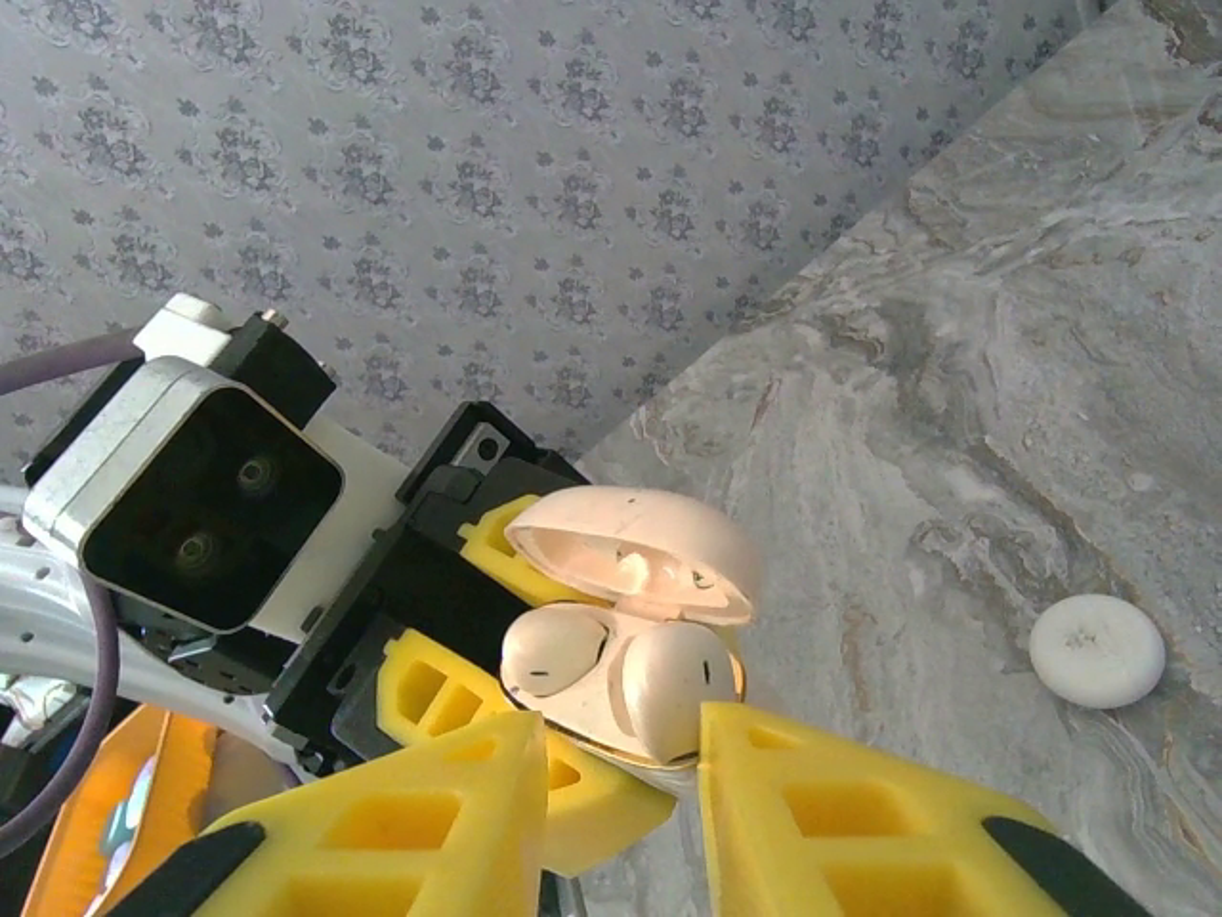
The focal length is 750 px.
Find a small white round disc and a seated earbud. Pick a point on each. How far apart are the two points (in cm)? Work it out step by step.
Small white round disc: at (1096, 650), depth ≈ 30.9 cm
Seated earbud: at (554, 644), depth ≈ 12.4 cm
Difference across the image ≈ 21.7 cm
Depth difference = 30.9 − 12.4 = 18.5 cm
Distance = √(difference across the image² + depth difference²) = √(21.7² + 18.5²) = 28.5 cm
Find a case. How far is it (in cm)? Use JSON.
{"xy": [659, 554], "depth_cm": 12.1}
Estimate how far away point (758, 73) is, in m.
0.62
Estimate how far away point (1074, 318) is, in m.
0.44
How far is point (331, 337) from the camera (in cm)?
63.8
